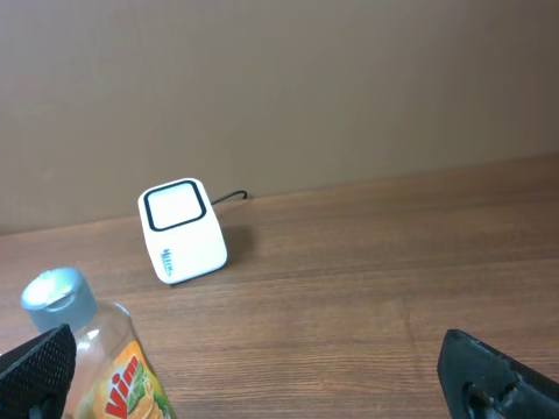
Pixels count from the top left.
Q: Suppose the white barcode scanner is slid to the left in the camera's view while the gripper stays still. Relative to the gripper, is the white barcode scanner moving toward it or away from it?
A: away from it
Q: If you stood opposite the camera facing the lens, which side is the bottle at pixel (114, 389) on, right or left?
A: right
Q: If depth is the z coordinate along the optical axis, pointing away from the lens, is the depth of the white barcode scanner higher than that of the bottle at pixel (114, 389)?
A: yes
Q: If this photo were flipped left-to-right, on which side would the white barcode scanner appear, left or right?
A: right
